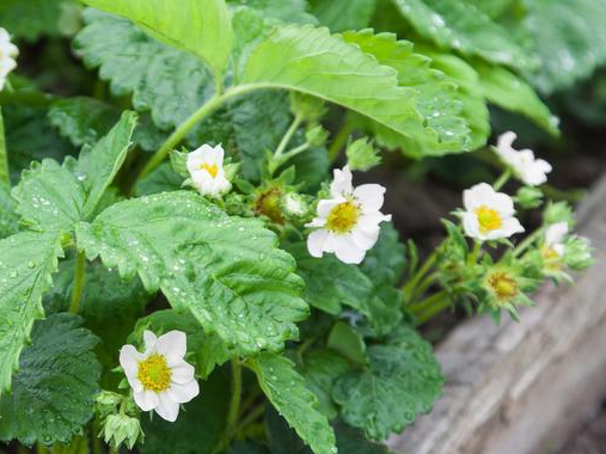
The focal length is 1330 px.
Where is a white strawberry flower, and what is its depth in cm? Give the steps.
Position in the image: (347, 219)
Endpoints: (332, 252), (363, 184)
Size in the image = sqrt((363 - 332)**2 + (252 - 184)**2) = 75 px
Physical size ~ 2.3 cm
Distance from the camera = focal length * physical size / size in the image = 1330 * 2.3 / 75 = 40.8 cm
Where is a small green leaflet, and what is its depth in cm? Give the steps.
Position in the image: (203, 265)
Endpoints: (101, 213), (301, 318)
Size in the image = sqrt((301 - 101)**2 + (318 - 213)**2) = 226 px
Physical size ~ 6.2 cm
Distance from the camera = focal length * physical size / size in the image = 1330 * 6.2 / 226 = 36.5 cm
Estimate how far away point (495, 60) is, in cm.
51.3
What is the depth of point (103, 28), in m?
0.466
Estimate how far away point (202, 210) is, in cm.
37.2
